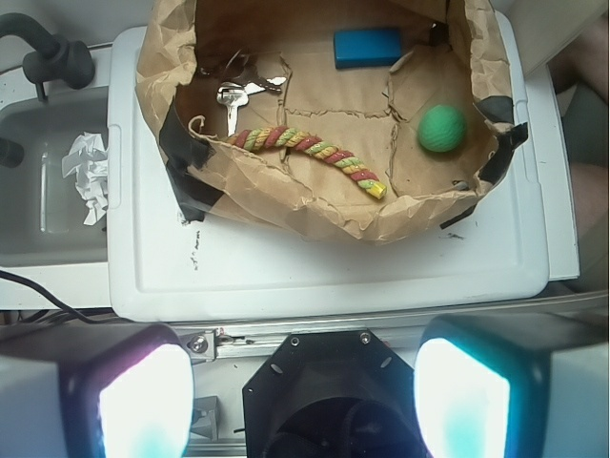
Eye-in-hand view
### What's the spatial distance between point <160, 260> and point <262, 74>? I need it in cm. Just the number.
20.2

### In this picture, how far from the camera is point <55, 118>? I need it in cm. Just the number.
31.1

### How distant is point <488, 239> from point <214, 30>? I need it in cm. Just the number.
31.5

